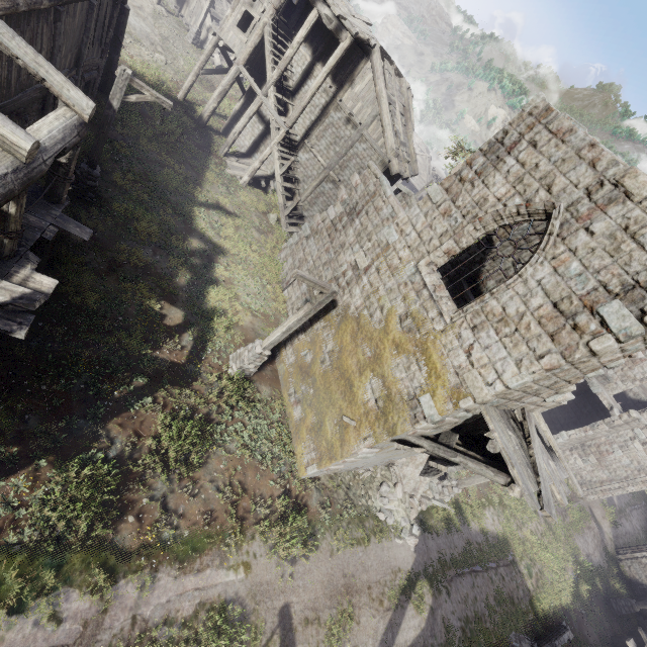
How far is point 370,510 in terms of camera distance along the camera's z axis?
12008 mm

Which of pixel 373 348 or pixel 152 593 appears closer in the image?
pixel 152 593

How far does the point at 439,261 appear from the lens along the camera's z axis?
9062mm

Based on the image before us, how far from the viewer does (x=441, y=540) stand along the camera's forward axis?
13148mm

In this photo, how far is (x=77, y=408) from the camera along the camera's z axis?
27.1ft

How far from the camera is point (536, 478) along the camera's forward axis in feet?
25.6

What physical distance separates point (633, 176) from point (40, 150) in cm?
1111

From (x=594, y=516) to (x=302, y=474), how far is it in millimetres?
25009

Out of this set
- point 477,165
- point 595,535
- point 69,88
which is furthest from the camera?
point 595,535

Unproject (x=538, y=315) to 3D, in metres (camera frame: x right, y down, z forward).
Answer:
(4.60, -0.16, 6.92)

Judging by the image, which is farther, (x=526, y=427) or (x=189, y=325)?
(x=189, y=325)

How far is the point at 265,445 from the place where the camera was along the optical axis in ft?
35.2

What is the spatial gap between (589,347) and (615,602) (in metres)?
22.0

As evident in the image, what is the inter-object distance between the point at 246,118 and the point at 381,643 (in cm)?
2443

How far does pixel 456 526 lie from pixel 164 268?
16.2m

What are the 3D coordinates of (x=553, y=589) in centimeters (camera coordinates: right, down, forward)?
(1115, 1291, 1568)

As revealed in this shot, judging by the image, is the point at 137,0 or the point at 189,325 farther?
the point at 137,0

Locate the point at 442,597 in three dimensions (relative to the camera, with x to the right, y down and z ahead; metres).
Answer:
(4.28, 9.89, 11.66)

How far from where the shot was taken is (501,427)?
26.8 feet

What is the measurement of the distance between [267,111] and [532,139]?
1814 cm

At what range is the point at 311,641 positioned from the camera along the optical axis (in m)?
8.39

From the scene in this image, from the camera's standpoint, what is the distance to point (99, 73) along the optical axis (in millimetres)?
13797

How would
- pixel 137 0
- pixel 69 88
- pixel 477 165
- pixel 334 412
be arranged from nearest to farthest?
pixel 69 88, pixel 477 165, pixel 334 412, pixel 137 0
